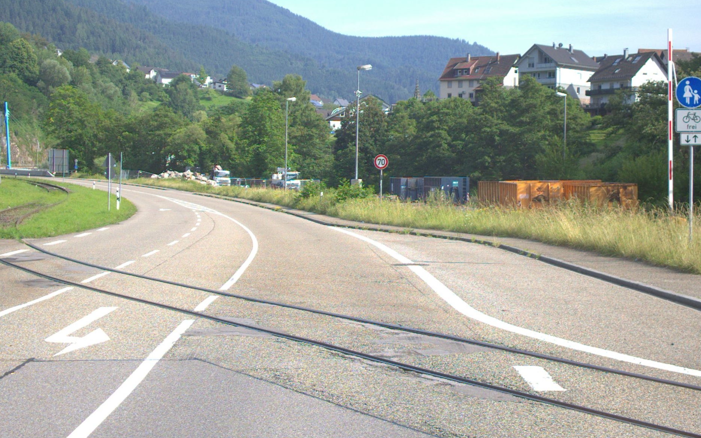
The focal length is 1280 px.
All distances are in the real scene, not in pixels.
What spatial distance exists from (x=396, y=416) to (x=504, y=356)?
11.0 ft

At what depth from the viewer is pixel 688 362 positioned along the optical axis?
11181 mm

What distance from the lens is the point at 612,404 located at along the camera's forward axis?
906 cm

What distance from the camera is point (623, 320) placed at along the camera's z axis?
14682 mm

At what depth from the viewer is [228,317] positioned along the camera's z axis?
577 inches

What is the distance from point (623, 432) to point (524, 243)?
81.5 feet

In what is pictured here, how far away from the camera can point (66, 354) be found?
11.3 metres

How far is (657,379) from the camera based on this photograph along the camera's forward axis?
33.1ft

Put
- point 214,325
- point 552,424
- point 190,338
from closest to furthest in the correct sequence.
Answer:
point 552,424, point 190,338, point 214,325

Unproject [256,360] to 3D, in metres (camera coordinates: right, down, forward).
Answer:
(-0.80, 1.20, 11.02)

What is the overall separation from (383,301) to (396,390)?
7.48 meters

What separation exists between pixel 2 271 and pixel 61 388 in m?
14.8

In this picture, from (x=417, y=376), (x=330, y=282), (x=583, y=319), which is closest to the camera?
(x=417, y=376)

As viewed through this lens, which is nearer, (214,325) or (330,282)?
(214,325)

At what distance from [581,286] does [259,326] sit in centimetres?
774

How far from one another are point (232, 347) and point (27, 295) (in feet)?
23.5

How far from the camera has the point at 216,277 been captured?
21.6 metres

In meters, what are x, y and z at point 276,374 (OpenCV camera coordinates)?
(-0.59, 1.22, 10.17)

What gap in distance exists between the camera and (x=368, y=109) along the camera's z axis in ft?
235

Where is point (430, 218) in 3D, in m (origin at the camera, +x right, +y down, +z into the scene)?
(2.81, -0.01, 45.09)

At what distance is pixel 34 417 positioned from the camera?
27.0 ft

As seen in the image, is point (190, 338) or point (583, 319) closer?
point (190, 338)

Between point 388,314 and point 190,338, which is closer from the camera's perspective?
point 190,338
